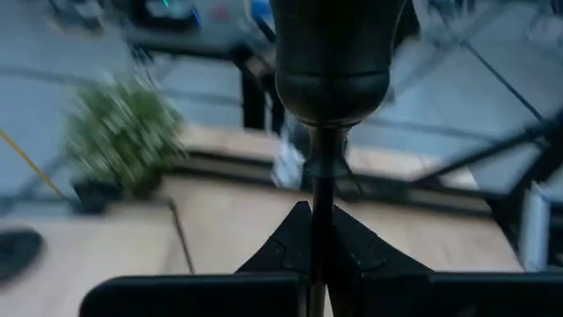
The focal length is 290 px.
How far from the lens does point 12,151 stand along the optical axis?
1788mm

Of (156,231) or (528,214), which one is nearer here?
(156,231)

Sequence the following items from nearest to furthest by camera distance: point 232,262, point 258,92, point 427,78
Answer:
point 232,262 < point 258,92 < point 427,78

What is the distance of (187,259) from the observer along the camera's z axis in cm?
43.6

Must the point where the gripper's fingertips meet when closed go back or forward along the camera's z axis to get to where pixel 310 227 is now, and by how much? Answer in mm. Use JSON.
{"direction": "back", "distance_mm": 26}

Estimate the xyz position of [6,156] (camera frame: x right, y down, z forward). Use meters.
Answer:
(-1.722, -0.031, 1.753)

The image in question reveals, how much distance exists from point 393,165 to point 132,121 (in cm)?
52.1

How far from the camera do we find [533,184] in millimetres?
481

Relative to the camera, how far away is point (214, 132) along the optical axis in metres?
0.680

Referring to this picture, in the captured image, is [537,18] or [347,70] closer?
[347,70]

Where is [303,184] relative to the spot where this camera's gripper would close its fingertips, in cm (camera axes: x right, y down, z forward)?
(2.7, 2.6, 44.3)

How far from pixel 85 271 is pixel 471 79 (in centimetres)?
362.5

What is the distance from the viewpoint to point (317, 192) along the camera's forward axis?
88mm

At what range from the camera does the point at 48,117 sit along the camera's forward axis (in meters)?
2.076

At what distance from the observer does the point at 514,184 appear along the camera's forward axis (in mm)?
502

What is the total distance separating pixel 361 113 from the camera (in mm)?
77

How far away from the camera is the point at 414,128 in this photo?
2.243 metres

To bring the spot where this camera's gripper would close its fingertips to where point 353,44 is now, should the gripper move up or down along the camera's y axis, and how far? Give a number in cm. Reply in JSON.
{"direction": "up", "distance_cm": 4.7}

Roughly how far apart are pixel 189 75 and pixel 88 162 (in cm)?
237.1

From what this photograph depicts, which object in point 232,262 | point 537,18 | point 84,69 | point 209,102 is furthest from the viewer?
point 537,18

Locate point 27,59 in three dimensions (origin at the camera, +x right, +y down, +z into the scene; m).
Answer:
(-2.469, -0.981, 2.719)

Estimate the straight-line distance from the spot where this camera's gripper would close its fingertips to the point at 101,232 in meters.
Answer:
0.284

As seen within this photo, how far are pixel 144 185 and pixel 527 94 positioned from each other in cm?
355.9

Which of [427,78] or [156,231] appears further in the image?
[427,78]

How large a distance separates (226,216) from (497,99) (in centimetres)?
314.0

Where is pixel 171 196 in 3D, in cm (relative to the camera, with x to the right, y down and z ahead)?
(-21.0, 6.6, 52.9)

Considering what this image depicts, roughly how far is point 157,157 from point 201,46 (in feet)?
1.436
